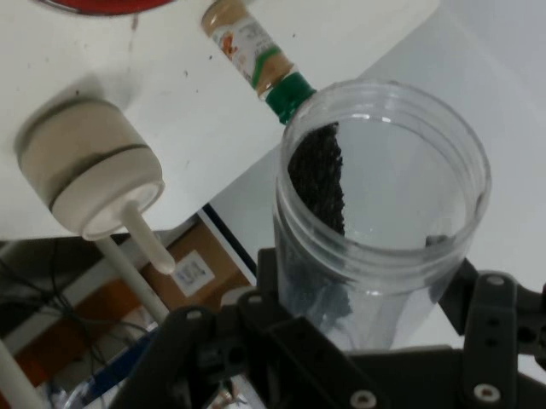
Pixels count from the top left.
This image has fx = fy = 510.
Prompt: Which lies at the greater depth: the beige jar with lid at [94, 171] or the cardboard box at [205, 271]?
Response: The cardboard box

